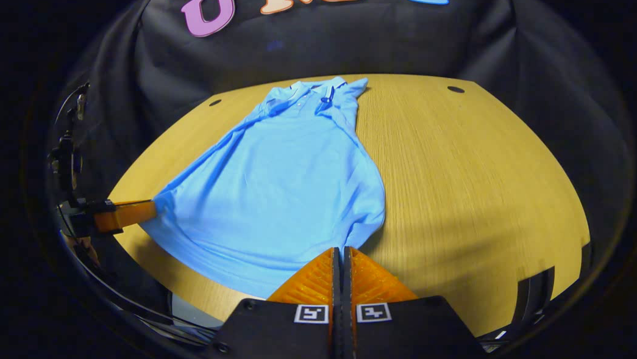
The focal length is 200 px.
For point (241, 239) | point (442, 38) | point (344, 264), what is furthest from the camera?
point (442, 38)

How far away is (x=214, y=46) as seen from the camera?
0.482m

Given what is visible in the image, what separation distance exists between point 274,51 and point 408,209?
0.695 metres

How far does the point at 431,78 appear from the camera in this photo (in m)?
0.485

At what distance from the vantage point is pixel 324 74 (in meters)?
0.601

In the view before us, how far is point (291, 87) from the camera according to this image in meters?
0.533

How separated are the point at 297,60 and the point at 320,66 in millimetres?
90

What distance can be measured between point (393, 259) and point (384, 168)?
0.458 feet

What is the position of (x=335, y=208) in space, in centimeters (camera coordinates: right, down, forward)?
(2.0, 3.9, 22.5)

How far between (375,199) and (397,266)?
0.298 feet

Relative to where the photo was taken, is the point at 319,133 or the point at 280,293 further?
the point at 319,133

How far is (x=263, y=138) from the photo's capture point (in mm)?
360

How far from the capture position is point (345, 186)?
0.240 metres

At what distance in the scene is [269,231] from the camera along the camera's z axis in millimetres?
220

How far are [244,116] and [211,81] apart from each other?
406mm

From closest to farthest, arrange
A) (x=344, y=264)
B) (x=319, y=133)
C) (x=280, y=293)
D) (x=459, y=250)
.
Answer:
(x=280, y=293), (x=344, y=264), (x=459, y=250), (x=319, y=133)

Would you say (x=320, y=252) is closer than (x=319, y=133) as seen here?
Yes

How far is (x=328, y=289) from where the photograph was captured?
0.089 metres

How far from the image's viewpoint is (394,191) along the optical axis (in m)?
0.223

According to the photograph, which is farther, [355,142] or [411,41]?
[411,41]

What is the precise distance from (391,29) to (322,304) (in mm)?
719

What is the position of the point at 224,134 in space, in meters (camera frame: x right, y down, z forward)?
(-0.228, -0.116, 0.415)

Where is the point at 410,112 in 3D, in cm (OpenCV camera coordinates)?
(18.5, -15.4, 34.3)
